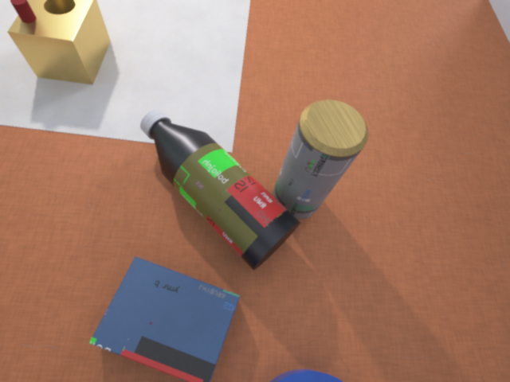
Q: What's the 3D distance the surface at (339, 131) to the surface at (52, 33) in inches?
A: About 13 inches
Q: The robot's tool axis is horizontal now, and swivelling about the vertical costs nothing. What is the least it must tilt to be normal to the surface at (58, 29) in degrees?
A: About 90°
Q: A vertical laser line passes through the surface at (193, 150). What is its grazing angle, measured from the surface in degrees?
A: About 86°
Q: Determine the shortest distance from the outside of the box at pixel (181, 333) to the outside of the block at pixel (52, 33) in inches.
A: About 9 inches
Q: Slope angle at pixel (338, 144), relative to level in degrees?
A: About 2°
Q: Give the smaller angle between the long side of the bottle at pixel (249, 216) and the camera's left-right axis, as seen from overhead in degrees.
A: About 45°
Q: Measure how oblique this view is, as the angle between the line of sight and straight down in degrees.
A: About 27°
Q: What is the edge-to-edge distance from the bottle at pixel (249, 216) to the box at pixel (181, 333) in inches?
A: About 1 inch
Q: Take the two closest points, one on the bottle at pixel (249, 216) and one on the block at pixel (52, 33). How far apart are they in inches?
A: About 4 inches
